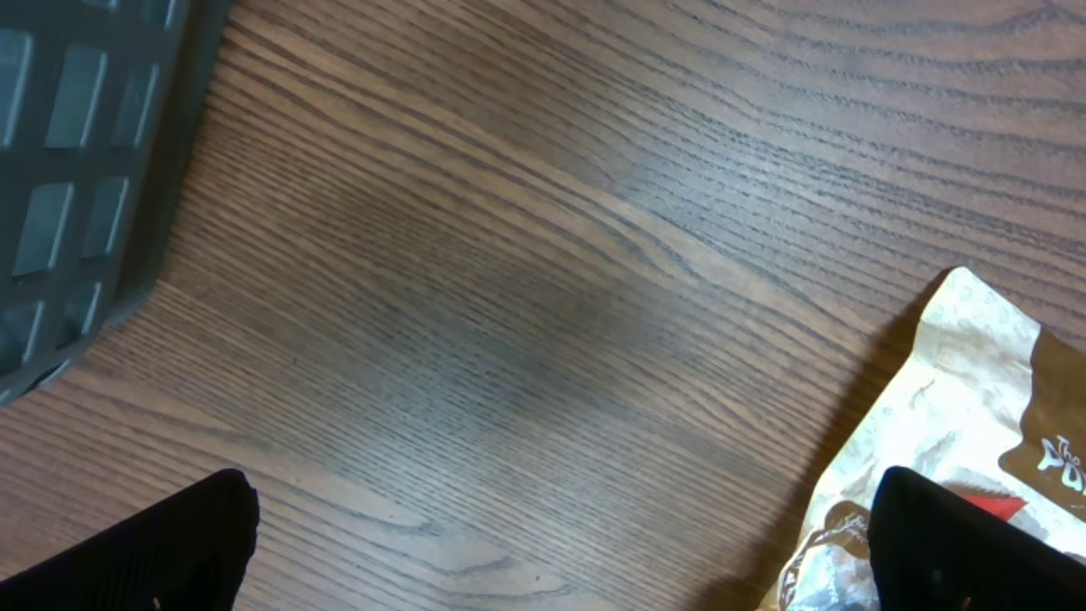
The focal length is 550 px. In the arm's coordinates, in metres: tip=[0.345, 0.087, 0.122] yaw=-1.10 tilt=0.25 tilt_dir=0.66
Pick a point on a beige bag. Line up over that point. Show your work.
Beige bag: pixel (974, 421)
Where the gripper would land: (558, 326)
Offset right in the picture: about 0.146 m
Offset up in the picture: about -0.025 m
Picture right, in the arm's axes = (cos(yaw), sin(yaw)) = (cos(-1.10), sin(-1.10)) = (0.454, -0.891)
Picture up, in the arm's axes = (-sin(yaw), cos(yaw)) = (0.891, 0.454)
Move = offset right * picture right + offset up * picture up = 0.146 * (0.454, -0.891) + (-0.025) * (0.891, 0.454) = (0.044, -0.141) m
Goal = tip + move = (0.345, 0.087) + (0.044, -0.141) = (0.389, -0.054) m
Distance to move = sqrt(0.044^2 + (-0.141)^2) = 0.148 m
Lined up before moving (within 0.02 m)? 0.148 >= 0.02, so no
